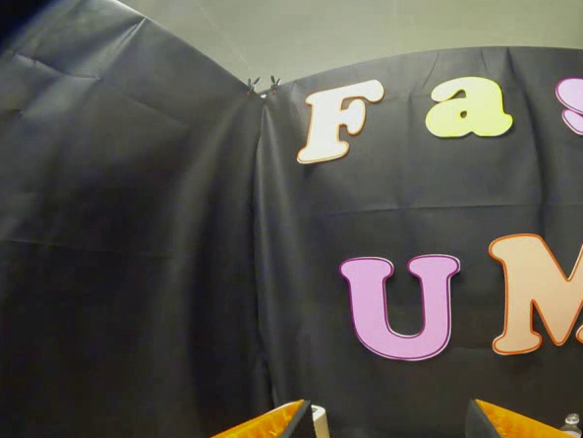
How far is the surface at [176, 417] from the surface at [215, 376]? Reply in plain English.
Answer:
Straight-line distance, the surface at [176, 417] to the surface at [215, 376]: 18.4 cm.
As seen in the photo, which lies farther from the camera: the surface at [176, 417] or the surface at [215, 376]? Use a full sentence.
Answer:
Comparing the surface at [215, 376] and the surface at [176, 417], the more distant object is the surface at [215, 376].
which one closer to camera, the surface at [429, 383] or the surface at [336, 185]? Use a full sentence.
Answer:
Weighing the surface at [429, 383] against the surface at [336, 185] for camera distance, the nearer is the surface at [429, 383].
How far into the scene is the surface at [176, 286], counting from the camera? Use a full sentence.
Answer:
From the viewpoint of this photo, the surface at [176, 286] is 70.6 cm away.
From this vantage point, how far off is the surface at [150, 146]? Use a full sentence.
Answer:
In camera coordinates, the surface at [150, 146] has a depth of 68.9 cm.
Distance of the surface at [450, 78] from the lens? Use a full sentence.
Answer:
The surface at [450, 78] has a depth from the camera of 70.5 cm.
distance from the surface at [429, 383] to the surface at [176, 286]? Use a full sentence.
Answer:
Between the surface at [429, 383] and the surface at [176, 286], the distance is 67.6 cm.
